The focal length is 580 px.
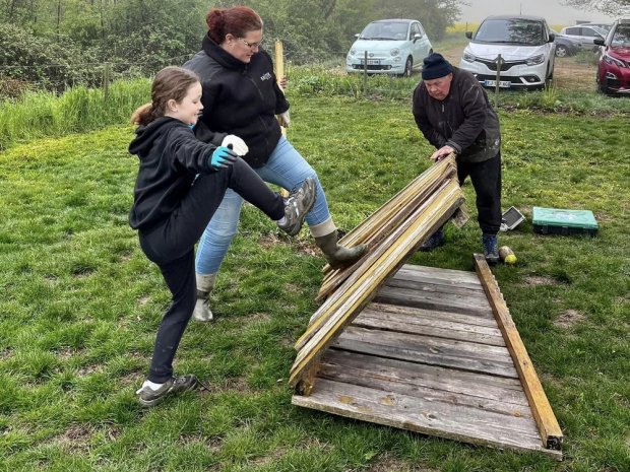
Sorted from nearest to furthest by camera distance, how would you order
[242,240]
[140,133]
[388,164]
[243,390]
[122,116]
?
1. [140,133]
2. [243,390]
3. [242,240]
4. [388,164]
5. [122,116]

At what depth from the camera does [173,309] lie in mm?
3088

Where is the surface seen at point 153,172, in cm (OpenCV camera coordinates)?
(-75, -30, 271)

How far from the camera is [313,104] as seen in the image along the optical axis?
13.4 m

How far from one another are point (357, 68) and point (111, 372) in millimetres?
13321

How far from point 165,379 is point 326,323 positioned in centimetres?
92

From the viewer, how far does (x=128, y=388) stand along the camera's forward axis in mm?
3285

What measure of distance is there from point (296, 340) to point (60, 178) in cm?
506

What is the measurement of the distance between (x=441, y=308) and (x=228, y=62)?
2178 millimetres

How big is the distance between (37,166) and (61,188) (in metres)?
1.35

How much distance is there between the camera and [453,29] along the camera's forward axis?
1623 inches

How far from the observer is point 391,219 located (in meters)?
4.06

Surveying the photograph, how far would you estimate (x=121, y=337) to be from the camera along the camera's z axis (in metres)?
3.82

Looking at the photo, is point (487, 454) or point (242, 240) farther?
point (242, 240)

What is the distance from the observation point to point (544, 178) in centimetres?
768

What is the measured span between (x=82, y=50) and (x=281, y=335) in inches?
733

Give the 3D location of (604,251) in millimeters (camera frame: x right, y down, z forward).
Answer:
(2639, 139, 5301)

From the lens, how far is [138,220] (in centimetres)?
279

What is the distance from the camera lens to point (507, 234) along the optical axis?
576 cm

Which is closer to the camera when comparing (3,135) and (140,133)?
(140,133)

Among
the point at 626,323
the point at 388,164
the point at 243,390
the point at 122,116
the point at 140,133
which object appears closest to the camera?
the point at 140,133

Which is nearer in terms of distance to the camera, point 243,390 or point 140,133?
point 140,133

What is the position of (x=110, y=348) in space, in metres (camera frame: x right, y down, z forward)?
(-1.30, 0.71, 3.68)
